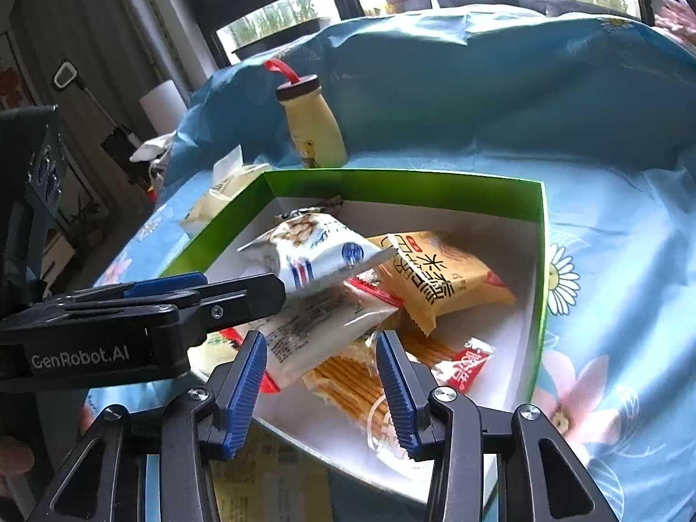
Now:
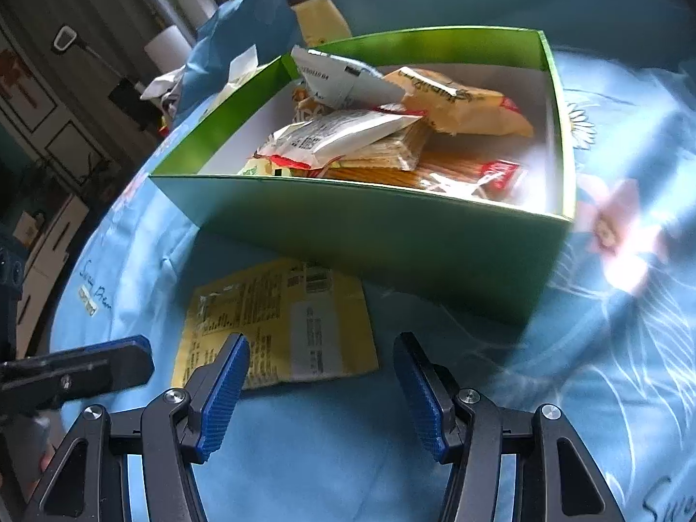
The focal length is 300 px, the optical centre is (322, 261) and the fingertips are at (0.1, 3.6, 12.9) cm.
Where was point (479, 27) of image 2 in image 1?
[474, 173]
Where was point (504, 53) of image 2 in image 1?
[498, 203]
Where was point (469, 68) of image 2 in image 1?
[459, 216]
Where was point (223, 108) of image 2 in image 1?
[210, 228]
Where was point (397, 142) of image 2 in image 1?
[369, 341]
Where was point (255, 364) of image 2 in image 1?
[235, 518]
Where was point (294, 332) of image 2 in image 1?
[267, 499]
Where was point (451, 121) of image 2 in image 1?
[426, 321]
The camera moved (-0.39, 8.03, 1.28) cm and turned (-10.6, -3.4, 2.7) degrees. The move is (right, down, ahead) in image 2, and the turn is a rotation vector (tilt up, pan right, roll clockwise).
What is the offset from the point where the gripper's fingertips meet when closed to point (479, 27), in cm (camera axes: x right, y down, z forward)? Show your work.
Same point in image 1: (474, 173)
Lens distortion: too large to triangulate
Depth ≈ 15.3 cm
Right of the camera ≈ 12.1 cm
Down from the camera ≈ -18.0 cm
Offset = (right, down, depth) − fingertips = (12.1, -18.0, 15.3) − (0.1, 3.6, 12.9) = (12.0, -21.6, 2.4) cm
Between the fingers? no
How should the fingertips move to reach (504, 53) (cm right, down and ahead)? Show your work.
Same point in image 1: (498, 203)
Lens distortion: too large to triangulate
Depth ≈ 15.9 cm
Right of the camera ≈ 14.3 cm
Down from the camera ≈ -16.2 cm
Offset = (right, down, depth) − fingertips = (14.3, -16.2, 15.9) − (0.1, 3.6, 12.9) = (14.2, -19.8, 3.0) cm
Between the fingers? no
